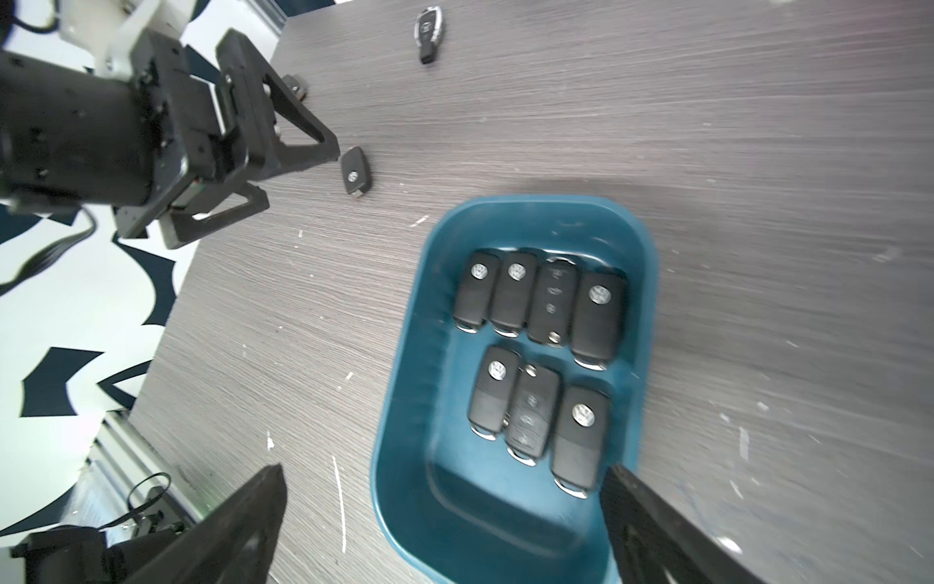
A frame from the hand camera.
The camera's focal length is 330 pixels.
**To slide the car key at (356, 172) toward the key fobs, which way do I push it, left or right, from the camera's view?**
right

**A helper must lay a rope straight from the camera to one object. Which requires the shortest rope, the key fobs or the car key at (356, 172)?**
the key fobs

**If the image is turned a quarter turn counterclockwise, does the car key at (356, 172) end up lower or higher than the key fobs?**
lower

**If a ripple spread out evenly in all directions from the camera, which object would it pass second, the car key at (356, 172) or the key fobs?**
the car key

